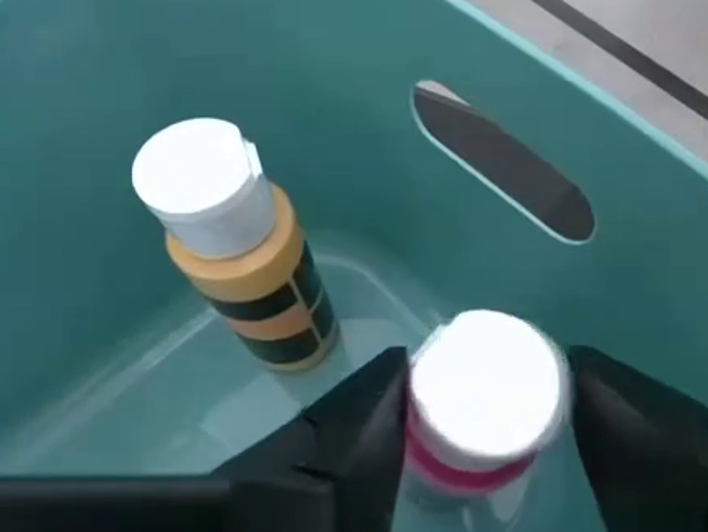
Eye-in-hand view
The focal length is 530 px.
If the image were rotated 180 degrees in its own plane, which side of the pink paint bottle seen at column 472, row 413 would the yellow bottle seen at column 235, row 258 be on, right or left?

right

Suppose you tipped the photo onto its side so its top edge faced right. Which of the pink paint bottle seen at column 472, row 413 or the yellow bottle seen at column 235, row 258 would sit nearer the right edge?

the yellow bottle

Suppose a robot drags the yellow bottle seen at column 235, row 258 a little to the right. Relative to the image, is that toward the centre or away from the centre?

toward the centre

